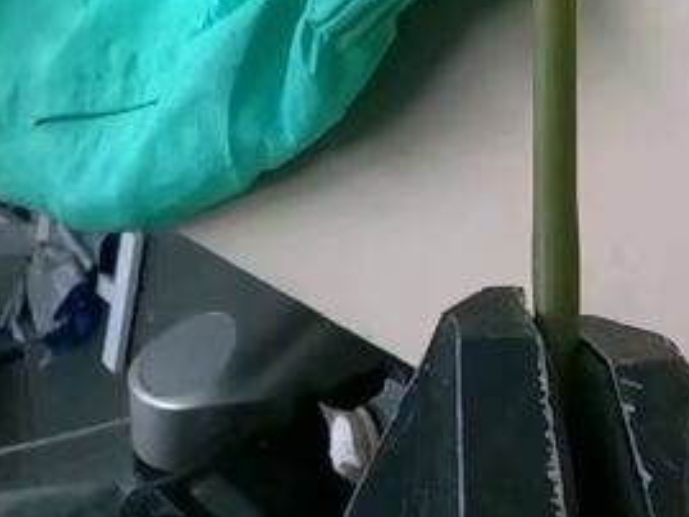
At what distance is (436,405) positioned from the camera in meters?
0.071

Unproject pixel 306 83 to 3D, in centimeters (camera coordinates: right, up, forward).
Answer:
(-0.6, 3.1, 18.3)

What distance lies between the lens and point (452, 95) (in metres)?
0.178

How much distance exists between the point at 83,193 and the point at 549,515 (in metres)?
0.242

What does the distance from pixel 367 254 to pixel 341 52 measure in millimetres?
40

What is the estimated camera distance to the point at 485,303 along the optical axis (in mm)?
87

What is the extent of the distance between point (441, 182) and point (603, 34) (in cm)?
4.1

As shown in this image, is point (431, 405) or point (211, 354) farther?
point (211, 354)

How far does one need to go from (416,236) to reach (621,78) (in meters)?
0.051

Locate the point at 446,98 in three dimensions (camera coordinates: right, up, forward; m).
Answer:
(0.018, 0.028, 0.178)

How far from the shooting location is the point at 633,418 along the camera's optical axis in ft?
0.220

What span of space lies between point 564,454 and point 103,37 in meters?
0.245

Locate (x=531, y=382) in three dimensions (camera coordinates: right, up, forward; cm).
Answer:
(1.3, -0.9, 7.1)

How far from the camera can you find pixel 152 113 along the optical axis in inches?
9.33

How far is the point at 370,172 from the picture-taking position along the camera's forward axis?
196 millimetres

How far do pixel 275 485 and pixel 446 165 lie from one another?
0.785 feet

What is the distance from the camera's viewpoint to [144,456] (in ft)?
1.544

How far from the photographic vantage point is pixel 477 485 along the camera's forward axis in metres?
0.063

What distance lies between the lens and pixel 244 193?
23.1cm
